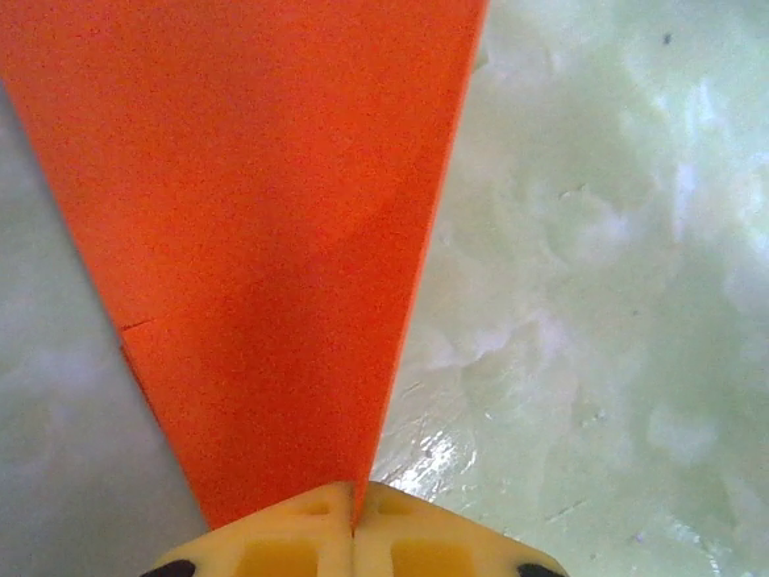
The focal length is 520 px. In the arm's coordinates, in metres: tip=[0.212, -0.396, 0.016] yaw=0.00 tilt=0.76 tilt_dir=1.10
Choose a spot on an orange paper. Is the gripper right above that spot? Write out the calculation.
Orange paper: pixel (269, 237)
Where the gripper would land: (349, 476)
Offset right in the image ≈ -0.017 m
Offset up in the image ≈ 0.043 m
Image right, in the arm's axes = (cos(yaw), sin(yaw)) = (cos(0.00), sin(0.00)) = (1.000, 0.000)
Image up, in the arm's axes = (-sin(yaw), cos(yaw)) = (0.000, 1.000)
Move = offset right × image right + offset up × image up = -0.017 × (1.000, 0.000) + 0.043 × (0.000, 1.000) = (-0.017, 0.043) m
New position = tip + move = (0.212, -0.396) + (-0.017, 0.043) = (0.195, -0.353) m
Length of the move = √((-0.017)² + 0.043²) = 0.046 m
Lined up (within 0.02 m)? 0.046 ≥ 0.02, so no
